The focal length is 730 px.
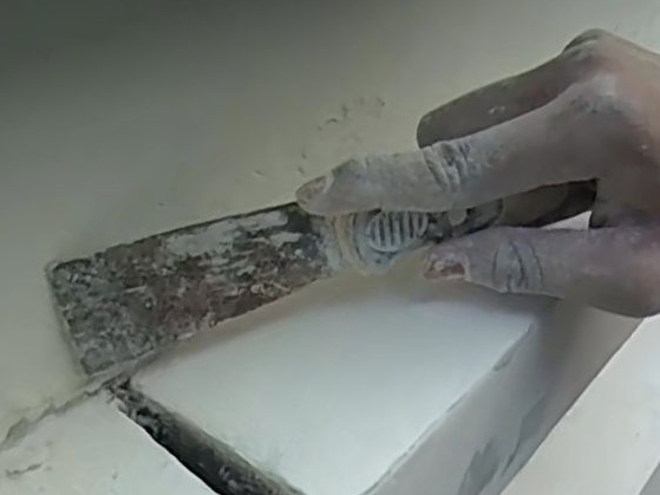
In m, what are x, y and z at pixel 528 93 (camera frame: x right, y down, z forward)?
(0.062, -0.048, 0.226)

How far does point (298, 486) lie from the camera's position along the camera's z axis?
0.620 ft

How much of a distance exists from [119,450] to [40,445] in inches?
0.89

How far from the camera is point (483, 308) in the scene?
245mm

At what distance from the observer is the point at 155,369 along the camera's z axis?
0.749 feet

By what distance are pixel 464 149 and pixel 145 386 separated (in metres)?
0.121

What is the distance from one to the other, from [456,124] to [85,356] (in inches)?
5.38

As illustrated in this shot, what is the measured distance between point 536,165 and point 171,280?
0.112 m

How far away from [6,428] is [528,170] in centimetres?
16.5

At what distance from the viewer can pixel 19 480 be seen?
0.640ft

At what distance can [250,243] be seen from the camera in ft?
0.723

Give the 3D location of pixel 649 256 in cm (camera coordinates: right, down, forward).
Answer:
(9.5, 0.3, 21.6)

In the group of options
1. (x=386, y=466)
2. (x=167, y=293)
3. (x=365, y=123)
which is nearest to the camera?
(x=386, y=466)

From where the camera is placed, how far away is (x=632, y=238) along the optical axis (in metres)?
0.220

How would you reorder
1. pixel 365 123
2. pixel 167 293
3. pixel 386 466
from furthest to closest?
pixel 365 123
pixel 167 293
pixel 386 466

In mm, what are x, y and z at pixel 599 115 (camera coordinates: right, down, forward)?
(75, -37, 202)

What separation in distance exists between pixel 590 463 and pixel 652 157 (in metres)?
0.394

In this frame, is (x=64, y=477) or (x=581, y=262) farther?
(x=581, y=262)

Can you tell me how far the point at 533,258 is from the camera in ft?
0.739

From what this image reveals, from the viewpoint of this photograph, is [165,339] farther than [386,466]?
Yes

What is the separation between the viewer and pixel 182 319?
0.718ft

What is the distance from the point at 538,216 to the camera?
24.1 centimetres

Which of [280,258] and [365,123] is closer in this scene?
[280,258]
